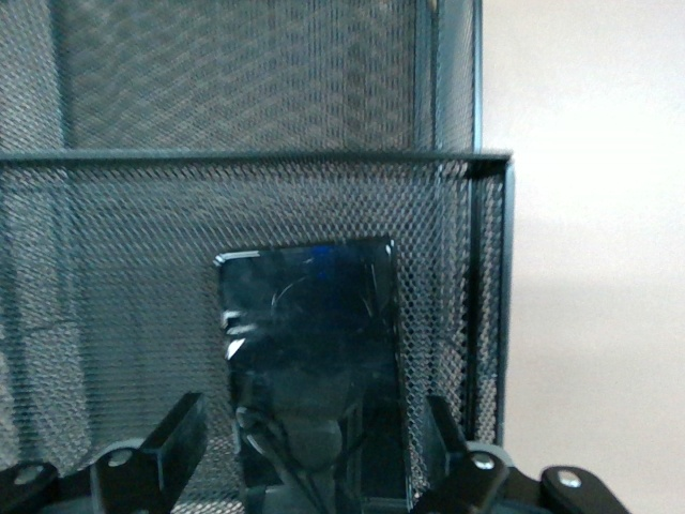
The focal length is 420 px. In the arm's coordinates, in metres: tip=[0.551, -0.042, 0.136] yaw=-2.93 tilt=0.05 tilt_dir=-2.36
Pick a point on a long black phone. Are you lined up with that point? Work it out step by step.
Long black phone: at (310, 353)
Where the gripper would land: (317, 408)
Gap right in the image ≈ -0.002 m
Gap up in the image ≈ 0.023 m
Image right, in the arm's axes = (cos(yaw), sin(yaw)) = (cos(-2.93), sin(-2.93)) = (-0.978, -0.210)
Image up, in the arm's axes = (-sin(yaw), cos(yaw)) = (0.210, -0.978)
Move = gap right * image right + gap up * image up = -0.002 * (-0.978, -0.210) + 0.023 * (0.210, -0.978) = (0.007, -0.022) m
New position = tip + move = (0.551, -0.042) + (0.007, -0.022) = (0.558, -0.064) m
Distance to move = sqrt(0.007^2 + (-0.022)^2) = 0.023 m
Lined up (within 0.02 m)? 0.023 >= 0.02, so no
